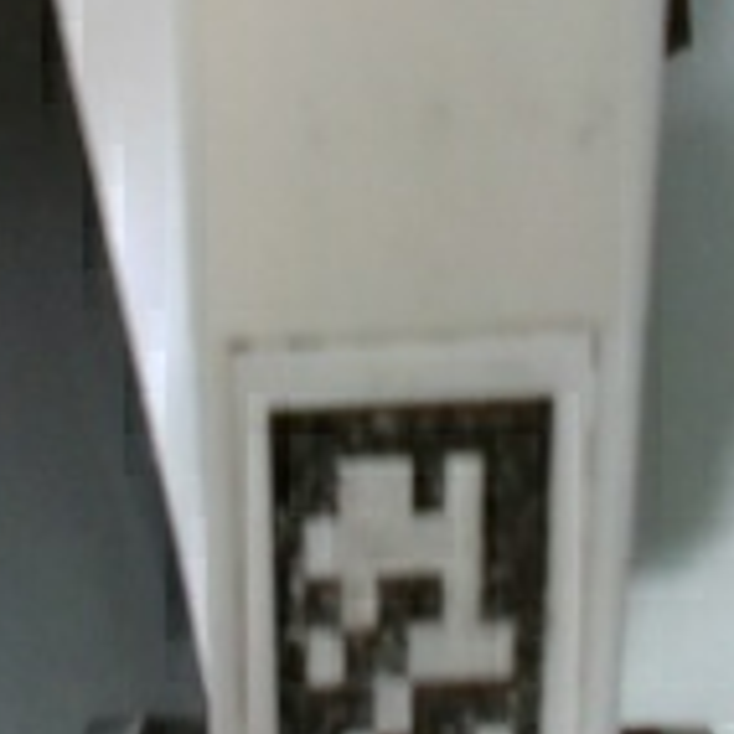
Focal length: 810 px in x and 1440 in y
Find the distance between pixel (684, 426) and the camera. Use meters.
0.094m
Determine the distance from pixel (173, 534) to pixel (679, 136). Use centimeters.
6.0cm
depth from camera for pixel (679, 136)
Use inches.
3.4in
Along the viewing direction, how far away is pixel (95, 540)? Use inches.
3.6in
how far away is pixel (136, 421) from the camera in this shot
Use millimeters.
88mm
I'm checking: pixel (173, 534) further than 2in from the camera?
yes
